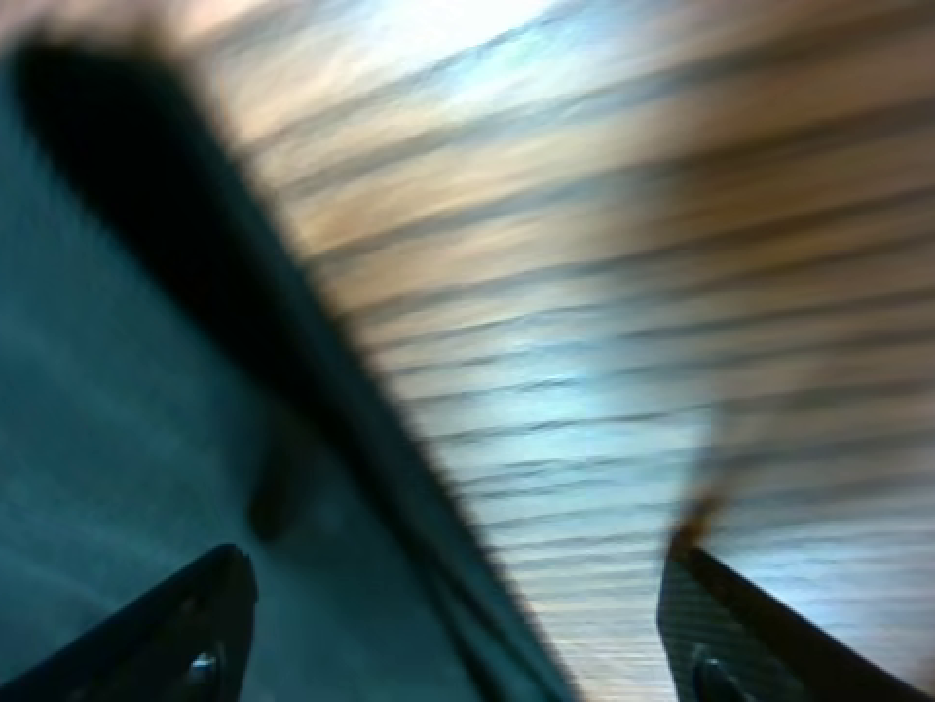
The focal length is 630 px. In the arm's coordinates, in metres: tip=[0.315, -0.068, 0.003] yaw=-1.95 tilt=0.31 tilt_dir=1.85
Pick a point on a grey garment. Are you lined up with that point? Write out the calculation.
Grey garment: pixel (57, 429)
Going straight down, the gripper lands at: (473, 520)
Error right in the picture ≈ -0.076 m
Error up in the picture ≈ 0.006 m
Picture right, in the arm's axes = (cos(yaw), sin(yaw)) = (cos(-1.95), sin(-1.95)) = (-0.370, -0.929)
Picture up, in the arm's axes = (-sin(yaw), cos(yaw)) = (0.929, -0.370)
Move = error right × picture right + error up × picture up = -0.076 × (-0.370, -0.929) + 0.006 × (0.929, -0.370) = (0.034, 0.068) m
Target = tip + move = (0.315, -0.068) + (0.034, 0.068) = (0.349, 0.000) m
Length of the move = √(0.034² + 0.068²) = 0.076 m
Lined up (within 0.02 m)? 0.076 ≥ 0.02, so no
